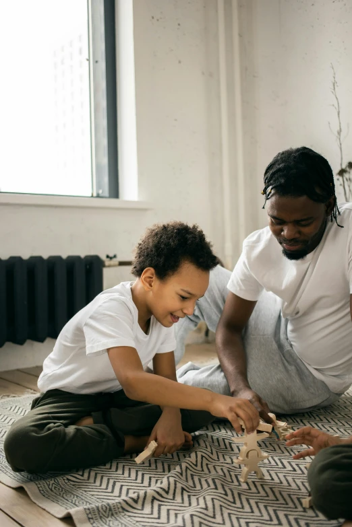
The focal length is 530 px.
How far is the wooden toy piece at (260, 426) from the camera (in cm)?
113.0
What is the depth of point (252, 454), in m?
1.130
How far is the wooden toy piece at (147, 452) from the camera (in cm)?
122.2
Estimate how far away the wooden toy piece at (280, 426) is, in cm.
128.4
